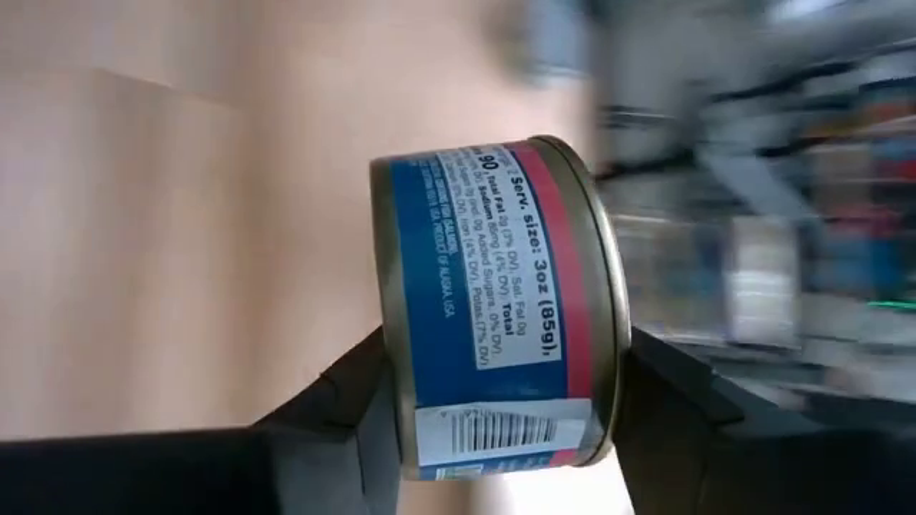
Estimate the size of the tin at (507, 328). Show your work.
Physical size ≈ 6.7 cm
Opposite edges: (484, 146), (525, 469)
Size in pixels = √((525 − 484)² + (469 − 146)²) = 326 px
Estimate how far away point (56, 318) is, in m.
0.179
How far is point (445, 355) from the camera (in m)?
0.079
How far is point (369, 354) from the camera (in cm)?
8.3
